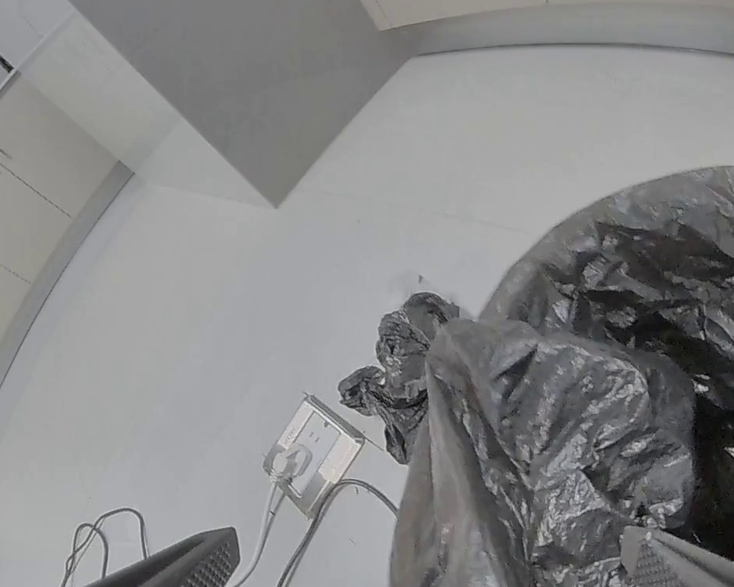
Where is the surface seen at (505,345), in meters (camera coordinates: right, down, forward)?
(0.044, 0.016, 0.124)

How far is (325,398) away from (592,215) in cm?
42.4

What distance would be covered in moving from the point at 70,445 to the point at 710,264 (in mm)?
1260

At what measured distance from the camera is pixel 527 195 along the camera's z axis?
1.691 ft

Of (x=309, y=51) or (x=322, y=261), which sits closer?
(x=322, y=261)

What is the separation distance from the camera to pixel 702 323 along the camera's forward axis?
139 millimetres

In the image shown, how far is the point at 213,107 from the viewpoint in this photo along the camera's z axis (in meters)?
0.696

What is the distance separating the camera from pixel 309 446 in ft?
1.610

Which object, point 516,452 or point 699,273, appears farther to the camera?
point 699,273

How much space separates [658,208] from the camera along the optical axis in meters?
0.146

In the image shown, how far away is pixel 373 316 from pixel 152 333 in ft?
2.050

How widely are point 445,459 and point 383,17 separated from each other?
3.182 ft

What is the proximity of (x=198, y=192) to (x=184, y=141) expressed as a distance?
1.339ft

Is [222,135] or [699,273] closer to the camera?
[699,273]

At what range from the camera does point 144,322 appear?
37.47 inches

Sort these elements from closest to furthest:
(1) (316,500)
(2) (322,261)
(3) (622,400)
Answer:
1. (3) (622,400)
2. (1) (316,500)
3. (2) (322,261)

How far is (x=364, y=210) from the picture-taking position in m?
0.685

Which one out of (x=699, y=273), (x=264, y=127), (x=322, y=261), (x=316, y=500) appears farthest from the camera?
(x=264, y=127)

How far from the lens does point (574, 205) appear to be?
46.7 centimetres

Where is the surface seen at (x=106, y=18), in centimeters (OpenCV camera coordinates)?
(-42.1, -43.7, 52.7)

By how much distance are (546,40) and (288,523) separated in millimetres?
933

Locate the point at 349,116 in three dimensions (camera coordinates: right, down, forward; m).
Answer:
(-0.046, -0.398, 0.890)

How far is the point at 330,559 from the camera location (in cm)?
39.4
